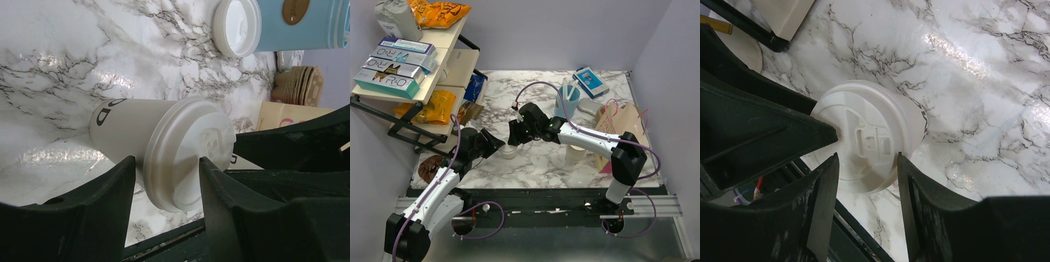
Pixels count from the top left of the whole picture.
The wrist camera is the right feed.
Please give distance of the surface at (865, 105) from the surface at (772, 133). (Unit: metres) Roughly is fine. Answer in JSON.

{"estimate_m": 0.06}

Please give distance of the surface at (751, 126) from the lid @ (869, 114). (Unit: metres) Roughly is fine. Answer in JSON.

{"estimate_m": 0.07}

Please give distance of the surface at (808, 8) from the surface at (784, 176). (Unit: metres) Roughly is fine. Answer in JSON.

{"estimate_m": 0.27}

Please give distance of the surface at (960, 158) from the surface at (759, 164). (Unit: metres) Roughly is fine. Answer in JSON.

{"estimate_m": 0.20}

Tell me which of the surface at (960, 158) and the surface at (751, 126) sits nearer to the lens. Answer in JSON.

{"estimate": "surface at (751, 126)"}

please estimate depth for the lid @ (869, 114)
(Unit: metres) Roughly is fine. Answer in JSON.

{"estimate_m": 0.14}

